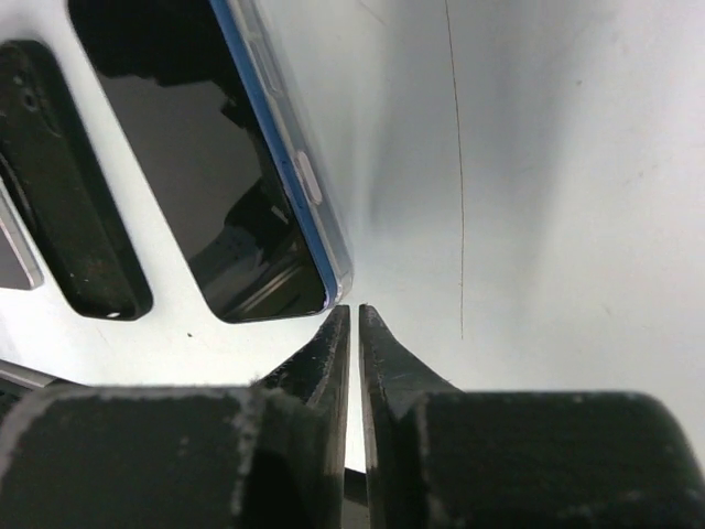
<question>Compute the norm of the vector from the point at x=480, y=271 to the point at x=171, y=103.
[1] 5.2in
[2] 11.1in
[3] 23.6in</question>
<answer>[1]</answer>
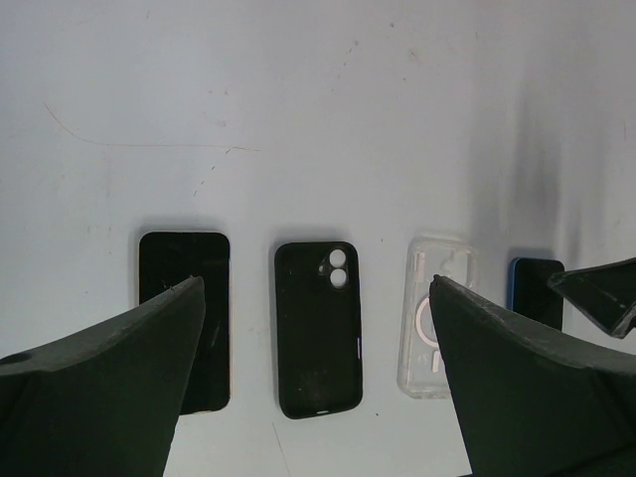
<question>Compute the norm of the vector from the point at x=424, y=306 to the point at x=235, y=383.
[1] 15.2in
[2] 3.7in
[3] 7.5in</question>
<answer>[3]</answer>
